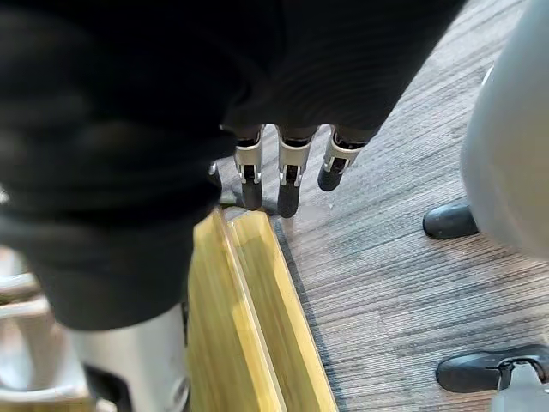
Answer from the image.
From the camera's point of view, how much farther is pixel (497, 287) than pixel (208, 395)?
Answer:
81 millimeters
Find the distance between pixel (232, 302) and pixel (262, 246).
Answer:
195 millimeters
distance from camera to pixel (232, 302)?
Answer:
375 millimeters
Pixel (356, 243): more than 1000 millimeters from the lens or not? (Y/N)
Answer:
N
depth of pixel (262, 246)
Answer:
557 millimeters
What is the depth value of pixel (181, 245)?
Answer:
59 millimeters
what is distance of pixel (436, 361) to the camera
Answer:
495 millimeters
